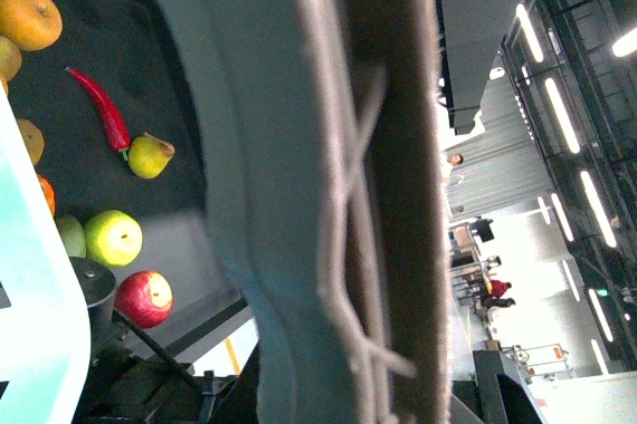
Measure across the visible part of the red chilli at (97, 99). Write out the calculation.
True span ~ 13.9 cm
Opposite edges: (82, 72), (127, 150)
Span in pixels = sqrt((127 - 82)**2 + (150 - 72)**2) = 90 px
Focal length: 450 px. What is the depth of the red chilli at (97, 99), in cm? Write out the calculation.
Depth = focal length * true span / span in pixels = 450 * 13.9 / 90 = 69.5 cm
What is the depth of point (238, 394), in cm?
8.1
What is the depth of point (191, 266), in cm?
81.0
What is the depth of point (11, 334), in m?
0.21
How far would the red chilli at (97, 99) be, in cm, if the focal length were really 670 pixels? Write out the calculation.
Depth = focal length * true span / span in pixels = 670 * 13.9 / 90 = 103.5 cm
